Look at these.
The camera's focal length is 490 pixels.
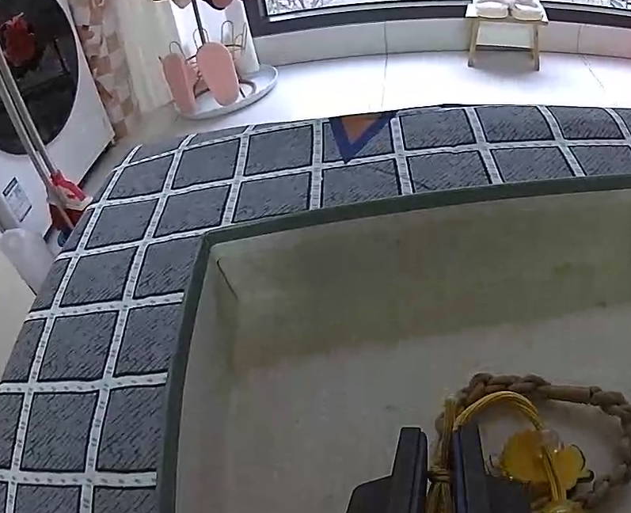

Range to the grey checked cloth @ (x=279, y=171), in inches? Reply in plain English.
From the lens, the grey checked cloth @ (x=279, y=171) is about 10.0 in away.
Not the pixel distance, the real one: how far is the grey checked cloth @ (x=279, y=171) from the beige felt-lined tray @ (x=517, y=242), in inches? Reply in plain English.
A straight line from the grey checked cloth @ (x=279, y=171) to the beige felt-lined tray @ (x=517, y=242) would be 5.3 in long.
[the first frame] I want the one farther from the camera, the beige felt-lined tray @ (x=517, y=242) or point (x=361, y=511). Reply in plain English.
Of the pair the beige felt-lined tray @ (x=517, y=242) and point (x=361, y=511), the one farther out is the beige felt-lined tray @ (x=517, y=242).
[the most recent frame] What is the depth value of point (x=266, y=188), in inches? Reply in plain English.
Relative to the camera, point (x=266, y=188) sits at a depth of 9.6 in.
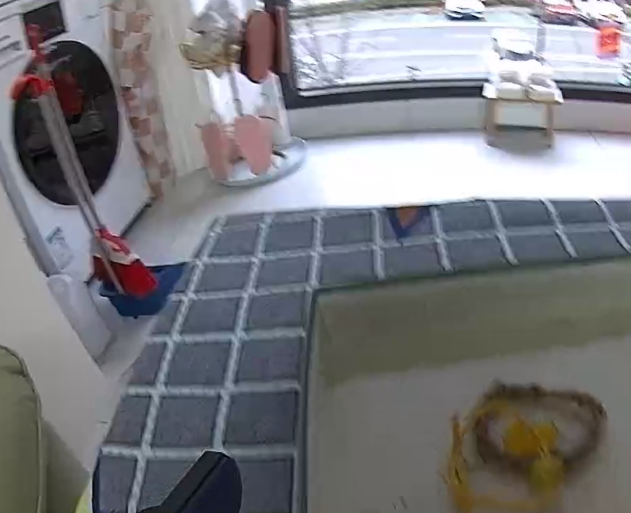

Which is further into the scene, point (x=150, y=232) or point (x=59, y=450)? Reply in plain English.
Comparing point (x=59, y=450) and point (x=150, y=232), the more distant object is point (x=150, y=232).
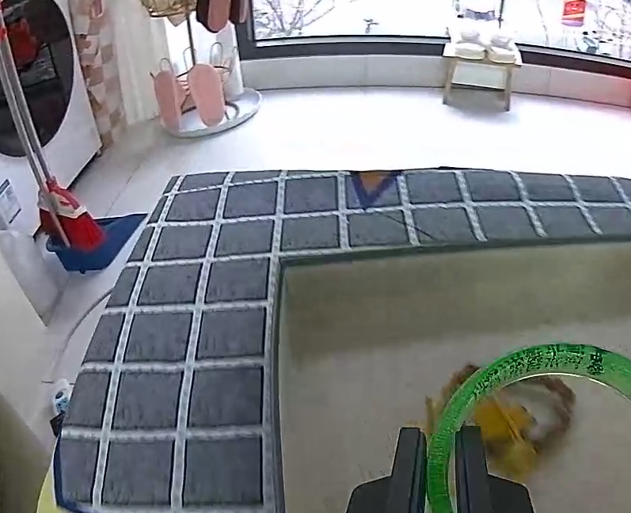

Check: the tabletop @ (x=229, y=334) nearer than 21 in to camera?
yes
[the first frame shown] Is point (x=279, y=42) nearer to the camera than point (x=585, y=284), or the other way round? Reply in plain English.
Out of point (x=585, y=284) and point (x=279, y=42), closest to the camera is point (x=585, y=284).
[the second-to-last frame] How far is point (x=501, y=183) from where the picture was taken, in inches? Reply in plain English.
Point (x=501, y=183) lies at roughly 56.9 in from the camera.
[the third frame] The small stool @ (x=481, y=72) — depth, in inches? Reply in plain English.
Measured from the camera, the small stool @ (x=481, y=72) is 64.2 in away.
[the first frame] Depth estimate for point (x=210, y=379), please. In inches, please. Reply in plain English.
Point (x=210, y=379) lies at roughly 5.9 in from the camera.
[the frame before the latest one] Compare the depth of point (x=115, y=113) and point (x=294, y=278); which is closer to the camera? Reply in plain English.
Looking at point (x=115, y=113) and point (x=294, y=278), the camera sits closer to point (x=294, y=278).
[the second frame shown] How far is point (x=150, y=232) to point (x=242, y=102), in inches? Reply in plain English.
Taking depth into account, point (x=150, y=232) and point (x=242, y=102) are 22.2 in apart.
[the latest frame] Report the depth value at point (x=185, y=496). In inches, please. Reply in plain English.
In camera coordinates, point (x=185, y=496) has a depth of 7.5 in.
